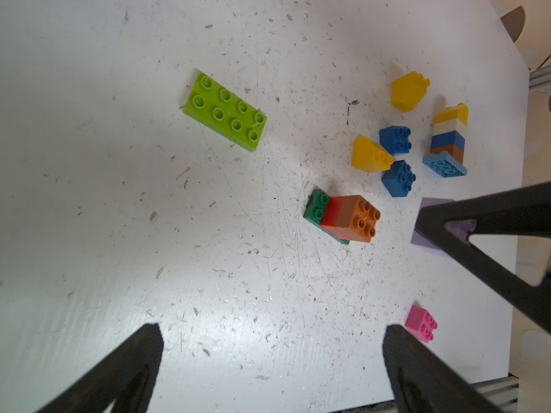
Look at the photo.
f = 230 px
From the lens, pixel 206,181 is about 0.187 metres away.
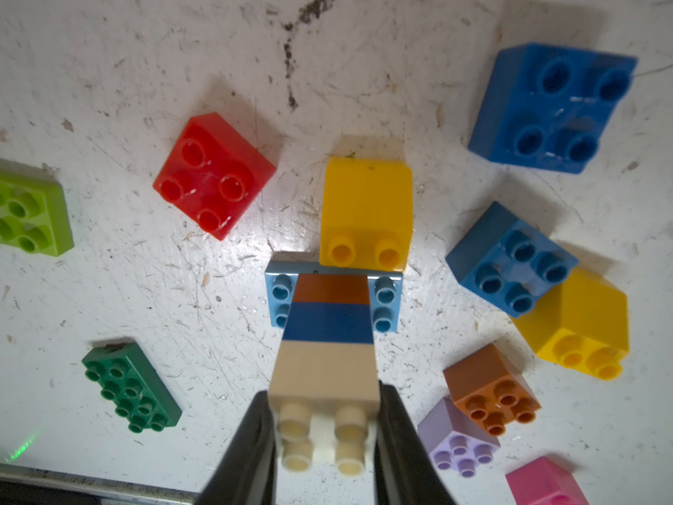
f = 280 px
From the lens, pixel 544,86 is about 0.087 metres away.
